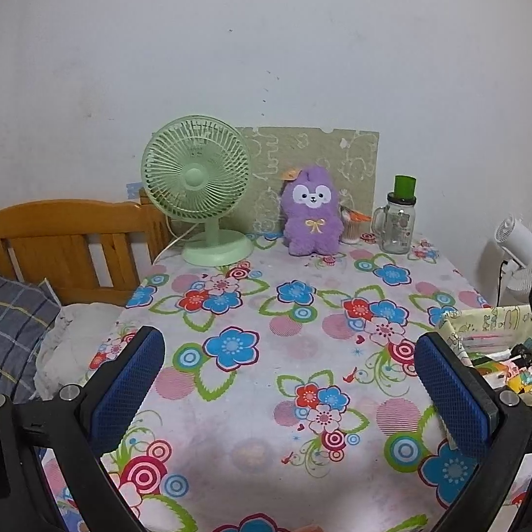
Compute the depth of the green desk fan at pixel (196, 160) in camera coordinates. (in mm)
It's about 518 millimeters away.
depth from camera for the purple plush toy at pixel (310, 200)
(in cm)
It's 69.8 centimeters away.
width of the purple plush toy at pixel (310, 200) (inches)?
Close to 5.1 inches.
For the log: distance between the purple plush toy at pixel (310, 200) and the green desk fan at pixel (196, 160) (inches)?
About 11.4 inches apart.
